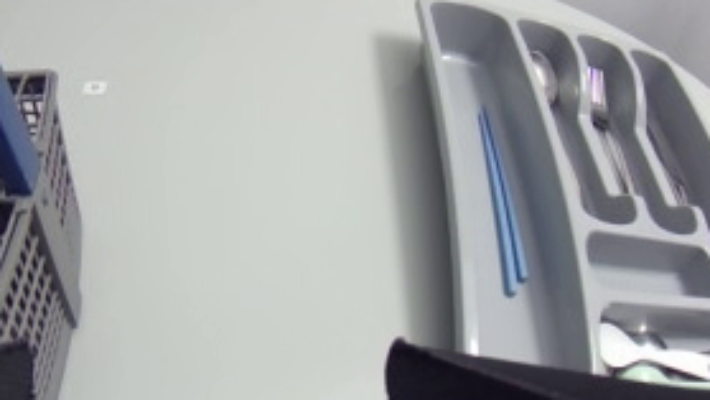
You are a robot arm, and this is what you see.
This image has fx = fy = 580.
depth separation the spot at x=576, y=276 to the spot at x=561, y=75 ... 6.7 inches
camera-to-spot at x=410, y=276 distance ... 14.4 inches
the spot at x=237, y=194 camera distance ... 15.0 inches
proximity winner the spot at x=502, y=243 vs the spot at x=696, y=92 ... the spot at x=502, y=243
direct distance the spot at x=225, y=322–the spot at x=237, y=194 ... 3.8 inches
the spot at x=225, y=322 z distance from camera ... 12.5 inches
